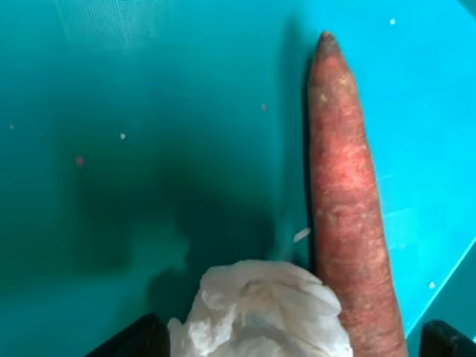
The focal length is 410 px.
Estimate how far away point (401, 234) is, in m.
0.140
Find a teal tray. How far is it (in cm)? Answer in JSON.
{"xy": [104, 74], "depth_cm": 10.3}
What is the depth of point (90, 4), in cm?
9.8
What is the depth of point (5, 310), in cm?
11.0
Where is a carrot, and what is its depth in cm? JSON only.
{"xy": [347, 215], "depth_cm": 11.1}
